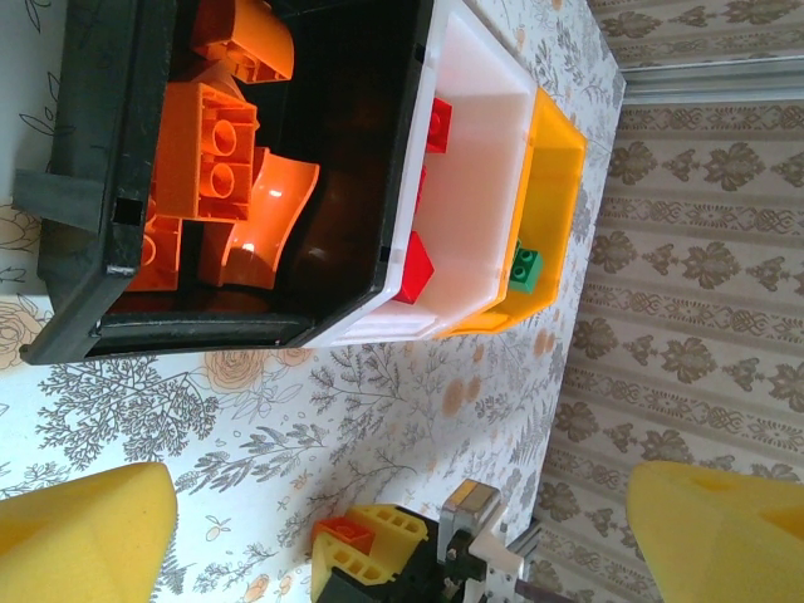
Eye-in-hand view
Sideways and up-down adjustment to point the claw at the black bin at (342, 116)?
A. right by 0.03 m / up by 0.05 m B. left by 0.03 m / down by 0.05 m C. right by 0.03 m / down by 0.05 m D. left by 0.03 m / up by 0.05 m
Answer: D
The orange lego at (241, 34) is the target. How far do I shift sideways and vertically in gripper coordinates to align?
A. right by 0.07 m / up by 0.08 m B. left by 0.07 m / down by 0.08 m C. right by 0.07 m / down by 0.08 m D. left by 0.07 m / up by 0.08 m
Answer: D
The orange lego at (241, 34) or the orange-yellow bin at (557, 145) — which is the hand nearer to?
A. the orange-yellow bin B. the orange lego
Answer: B
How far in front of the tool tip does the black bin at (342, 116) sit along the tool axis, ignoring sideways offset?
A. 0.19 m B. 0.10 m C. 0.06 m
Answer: A
